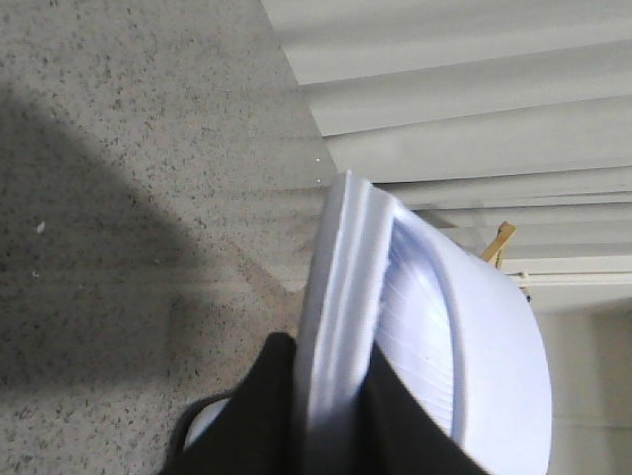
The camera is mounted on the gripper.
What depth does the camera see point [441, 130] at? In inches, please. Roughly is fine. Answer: The depth is 30 in.
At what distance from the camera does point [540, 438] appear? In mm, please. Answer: Approximately 146 mm.
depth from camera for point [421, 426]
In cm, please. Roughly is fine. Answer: Looks like 8 cm.
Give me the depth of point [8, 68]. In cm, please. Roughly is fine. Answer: 21 cm from the camera.
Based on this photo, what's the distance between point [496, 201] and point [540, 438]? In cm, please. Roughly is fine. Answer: Approximately 96 cm.
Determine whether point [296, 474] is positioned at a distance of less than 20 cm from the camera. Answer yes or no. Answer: yes
